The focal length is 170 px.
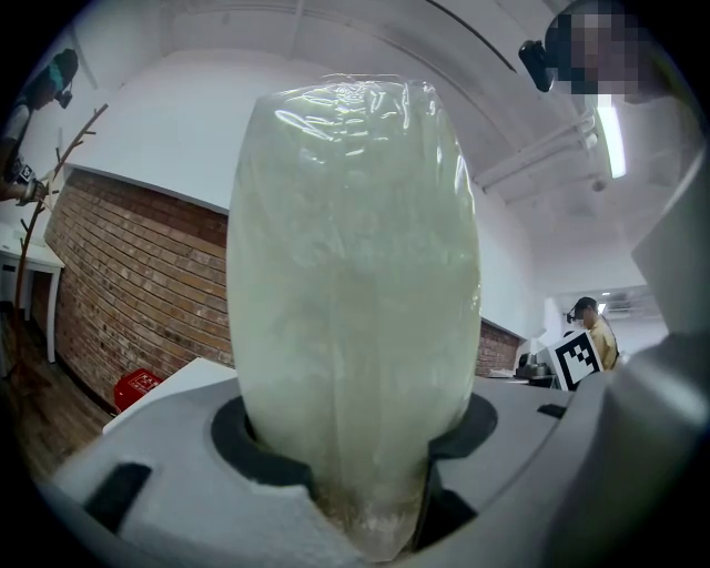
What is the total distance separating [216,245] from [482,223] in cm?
200.7

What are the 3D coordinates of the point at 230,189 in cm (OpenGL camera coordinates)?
(-55.8, 41.9, -59.5)

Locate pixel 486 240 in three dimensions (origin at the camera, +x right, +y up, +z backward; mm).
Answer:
(1227, 389, -1294)

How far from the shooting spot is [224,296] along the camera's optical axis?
0.674 meters

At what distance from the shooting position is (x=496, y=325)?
128.3cm

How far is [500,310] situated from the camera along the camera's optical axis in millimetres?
1299

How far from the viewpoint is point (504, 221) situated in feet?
5.098

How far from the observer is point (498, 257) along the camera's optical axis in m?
1.364

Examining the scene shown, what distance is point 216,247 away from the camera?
0.678 m

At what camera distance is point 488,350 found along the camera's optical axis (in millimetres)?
1368

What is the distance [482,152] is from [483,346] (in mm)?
2125

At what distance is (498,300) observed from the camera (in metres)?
1.291

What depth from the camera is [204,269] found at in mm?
648

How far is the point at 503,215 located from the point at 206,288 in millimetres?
2806

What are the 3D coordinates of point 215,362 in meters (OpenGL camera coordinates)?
(-0.659, -0.383, -0.618)
